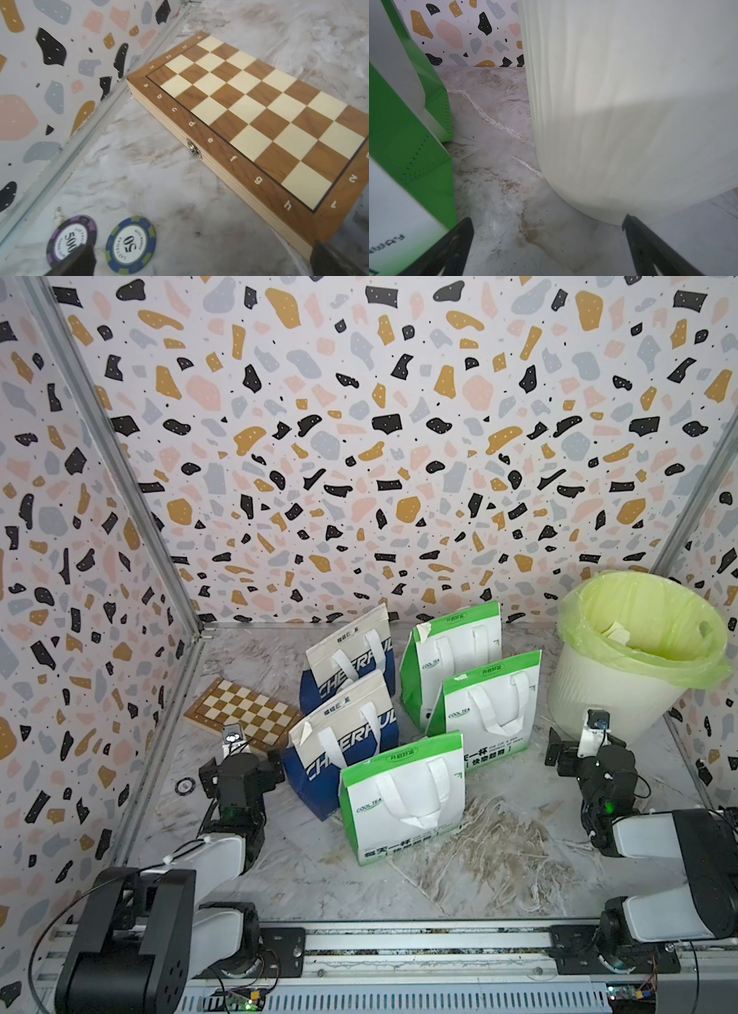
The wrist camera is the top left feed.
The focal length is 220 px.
<question>The blue poker chip at pixel [130, 244] or the folded wooden chessboard at pixel [260, 120] — which is the hand nearer to?</question>
<answer>The blue poker chip</answer>
<question>The purple poker chip at pixel [71, 239], relative to the gripper: left side or right side?</question>
<answer>Left</answer>
<question>how far is the purple poker chip at pixel [71, 239] in front of gripper along the direction its pointing
Measure in cm.</question>
<answer>6.1 cm</answer>
